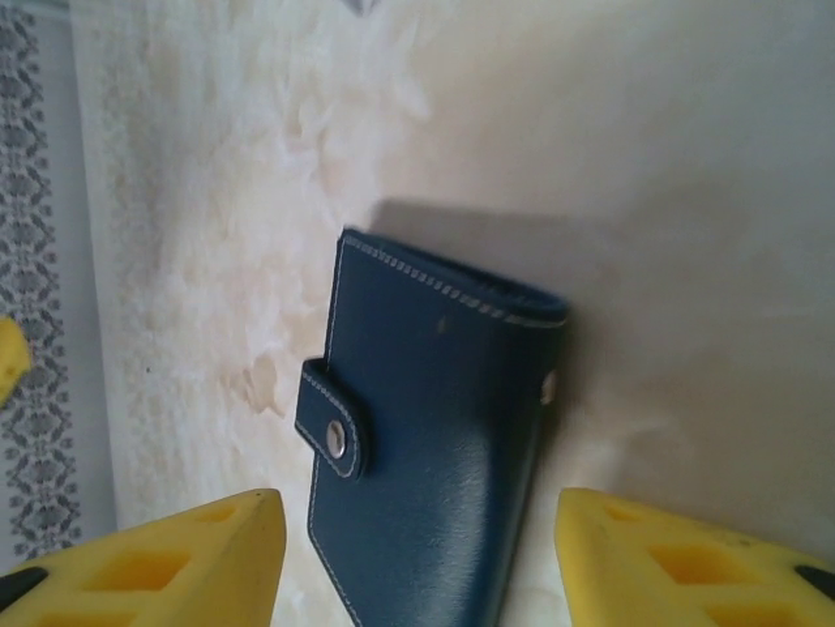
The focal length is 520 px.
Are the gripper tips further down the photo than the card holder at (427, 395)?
yes

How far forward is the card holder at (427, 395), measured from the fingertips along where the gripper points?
23 mm

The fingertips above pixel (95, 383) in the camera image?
no

